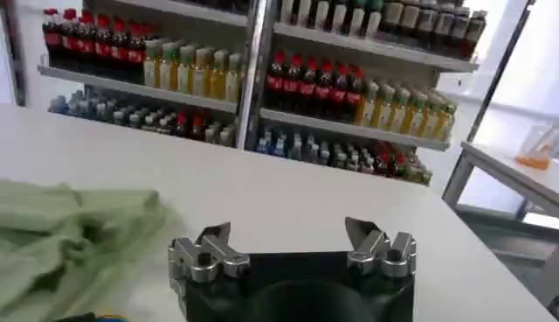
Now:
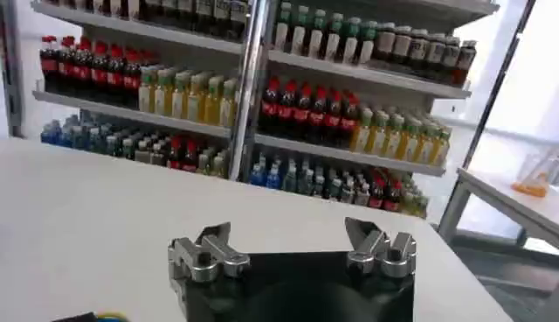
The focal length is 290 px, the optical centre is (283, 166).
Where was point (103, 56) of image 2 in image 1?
[106, 29]
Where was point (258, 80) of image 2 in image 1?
[263, 53]
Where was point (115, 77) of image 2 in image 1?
[120, 51]
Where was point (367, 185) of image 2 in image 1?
[371, 160]
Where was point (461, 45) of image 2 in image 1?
[471, 16]
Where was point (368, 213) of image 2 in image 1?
[374, 182]
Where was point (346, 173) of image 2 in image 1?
[351, 148]
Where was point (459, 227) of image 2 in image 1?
[460, 202]
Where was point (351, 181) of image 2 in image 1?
[356, 155]
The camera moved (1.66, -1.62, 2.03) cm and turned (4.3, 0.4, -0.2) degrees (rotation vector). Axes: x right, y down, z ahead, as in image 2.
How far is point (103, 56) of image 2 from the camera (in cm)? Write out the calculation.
Match in image 1: (106, 29)
Lens distortion: small
Without the rotation = (106, 29) rotated by (-4.3, -0.4, 0.2) degrees = (109, 54)
Parallax in x = 109 - 103 = 6 px, too small to triangulate
Depth by eye: about 124.2 cm
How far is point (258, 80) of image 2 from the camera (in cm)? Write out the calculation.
Match in image 1: (263, 53)
Lens distortion: small
Without the rotation = (263, 53) rotated by (-4.3, -0.4, 0.2) degrees = (262, 77)
Parallax in x = 262 - 258 = 4 px, too small to triangulate
Depth by eye: about 119.4 cm
